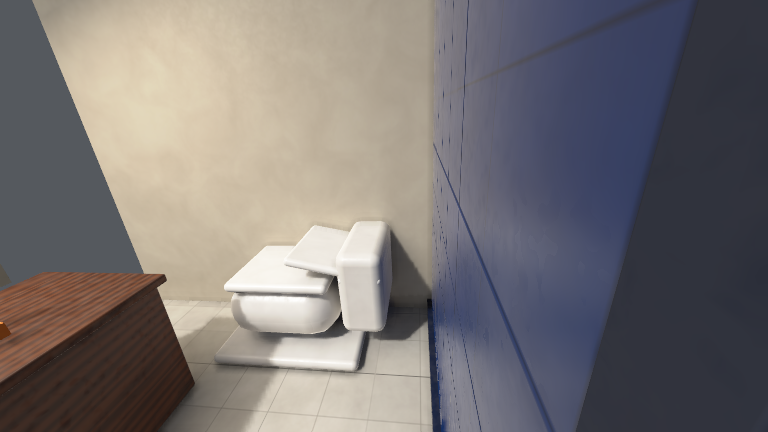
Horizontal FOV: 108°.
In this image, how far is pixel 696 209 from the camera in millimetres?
89

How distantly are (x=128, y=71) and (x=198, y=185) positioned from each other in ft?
2.93

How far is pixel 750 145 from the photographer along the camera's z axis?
7.5cm

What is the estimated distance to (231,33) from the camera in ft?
6.09

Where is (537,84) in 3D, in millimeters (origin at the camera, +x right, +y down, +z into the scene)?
(132, -113, 243)

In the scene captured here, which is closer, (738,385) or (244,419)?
(738,385)

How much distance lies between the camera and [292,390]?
5.894ft

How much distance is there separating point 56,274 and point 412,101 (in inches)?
94.56

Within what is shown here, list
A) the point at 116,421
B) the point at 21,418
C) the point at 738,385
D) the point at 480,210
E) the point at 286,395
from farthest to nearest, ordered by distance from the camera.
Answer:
1. the point at 286,395
2. the point at 116,421
3. the point at 21,418
4. the point at 480,210
5. the point at 738,385

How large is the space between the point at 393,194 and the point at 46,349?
1.86 metres

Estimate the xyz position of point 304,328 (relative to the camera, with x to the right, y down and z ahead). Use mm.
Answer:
(-538, 762, 1913)

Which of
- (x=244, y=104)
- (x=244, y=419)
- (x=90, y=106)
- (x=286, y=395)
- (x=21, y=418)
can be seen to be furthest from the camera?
(x=90, y=106)

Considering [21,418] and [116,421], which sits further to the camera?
[116,421]

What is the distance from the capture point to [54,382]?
1146 mm

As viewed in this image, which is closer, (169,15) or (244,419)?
(244,419)

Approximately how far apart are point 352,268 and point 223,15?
1.82m

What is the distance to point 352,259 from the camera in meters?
1.72

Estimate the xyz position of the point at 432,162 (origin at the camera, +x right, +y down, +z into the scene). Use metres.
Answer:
(0.345, -0.381, 2.010)

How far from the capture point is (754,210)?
74 millimetres

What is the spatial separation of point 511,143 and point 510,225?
0.09 meters

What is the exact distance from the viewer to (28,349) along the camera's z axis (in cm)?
111.2

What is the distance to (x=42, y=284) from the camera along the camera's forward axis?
5.144ft

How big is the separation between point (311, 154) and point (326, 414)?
1681 mm
